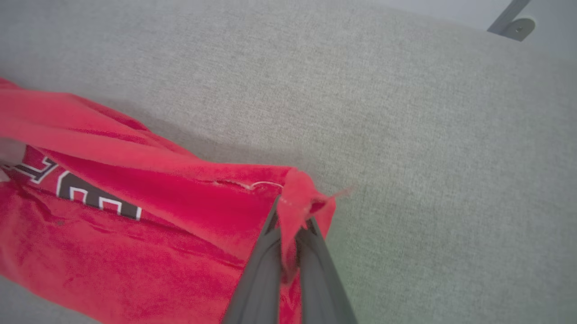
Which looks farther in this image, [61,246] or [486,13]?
[486,13]

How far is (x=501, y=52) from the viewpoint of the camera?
0.223 meters

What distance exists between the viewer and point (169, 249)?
16.3 centimetres

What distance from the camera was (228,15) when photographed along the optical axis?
0.239 meters

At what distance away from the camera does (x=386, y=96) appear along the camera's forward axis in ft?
0.665

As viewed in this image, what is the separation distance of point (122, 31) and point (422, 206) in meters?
0.343

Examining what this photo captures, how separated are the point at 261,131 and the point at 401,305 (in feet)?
0.567

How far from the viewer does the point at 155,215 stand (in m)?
0.171

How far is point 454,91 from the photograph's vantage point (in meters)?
0.205

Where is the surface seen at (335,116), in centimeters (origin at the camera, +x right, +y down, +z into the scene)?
(4.1, -5.5, 19.7)

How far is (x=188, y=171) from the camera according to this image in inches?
6.10

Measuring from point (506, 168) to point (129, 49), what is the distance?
374mm

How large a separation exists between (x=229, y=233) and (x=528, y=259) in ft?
0.750

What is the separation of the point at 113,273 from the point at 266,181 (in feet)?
0.428

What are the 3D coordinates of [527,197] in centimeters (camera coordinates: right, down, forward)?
(19.7, 1.7, 17.7)

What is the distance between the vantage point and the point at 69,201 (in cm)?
17.9

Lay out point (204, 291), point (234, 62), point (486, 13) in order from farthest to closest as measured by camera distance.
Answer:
point (486, 13) → point (234, 62) → point (204, 291)

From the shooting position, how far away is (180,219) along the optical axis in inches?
6.36

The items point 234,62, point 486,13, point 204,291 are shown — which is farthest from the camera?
point 486,13

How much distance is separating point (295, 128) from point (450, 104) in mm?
144

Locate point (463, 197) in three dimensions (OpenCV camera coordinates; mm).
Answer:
(141, 16, 176)

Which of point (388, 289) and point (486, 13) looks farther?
point (486, 13)

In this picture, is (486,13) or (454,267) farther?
(486,13)
